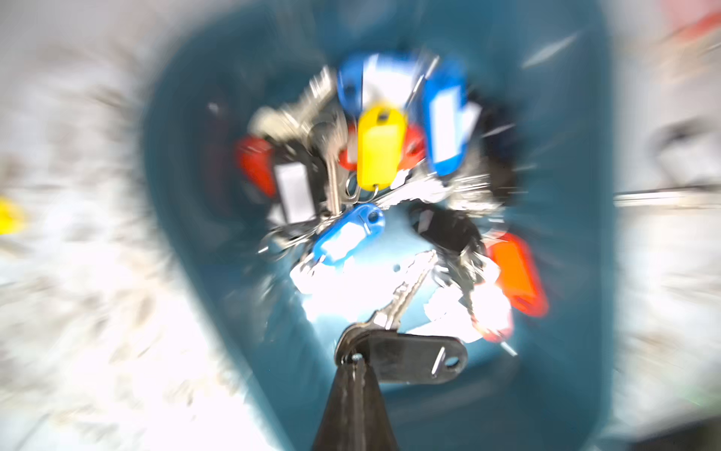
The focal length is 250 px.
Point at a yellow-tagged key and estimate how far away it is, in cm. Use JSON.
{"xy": [381, 124], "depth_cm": 12.0}
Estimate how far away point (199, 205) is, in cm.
10.5
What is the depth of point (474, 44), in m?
0.114
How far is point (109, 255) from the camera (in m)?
0.159
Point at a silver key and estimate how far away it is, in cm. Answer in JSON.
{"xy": [284, 124], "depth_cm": 13.8}
